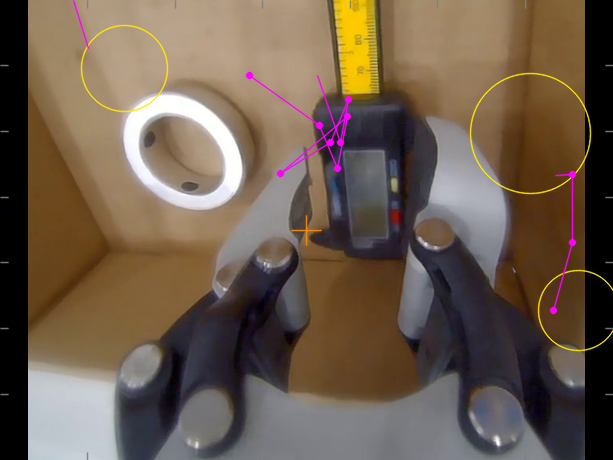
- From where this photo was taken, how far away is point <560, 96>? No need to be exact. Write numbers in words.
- eighty-nine millimetres
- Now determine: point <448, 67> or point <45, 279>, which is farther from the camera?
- point <45, 279>
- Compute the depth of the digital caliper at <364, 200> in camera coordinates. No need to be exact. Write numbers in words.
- one hundred twenty-eight millimetres
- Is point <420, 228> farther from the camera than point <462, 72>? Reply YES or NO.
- NO
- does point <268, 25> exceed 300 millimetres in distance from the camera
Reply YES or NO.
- NO
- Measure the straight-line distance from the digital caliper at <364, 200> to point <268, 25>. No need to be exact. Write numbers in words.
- sixty-nine millimetres
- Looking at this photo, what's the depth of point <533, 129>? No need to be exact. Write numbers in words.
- one hundred thirteen millimetres
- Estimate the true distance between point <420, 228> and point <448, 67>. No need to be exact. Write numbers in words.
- sixty-five millimetres
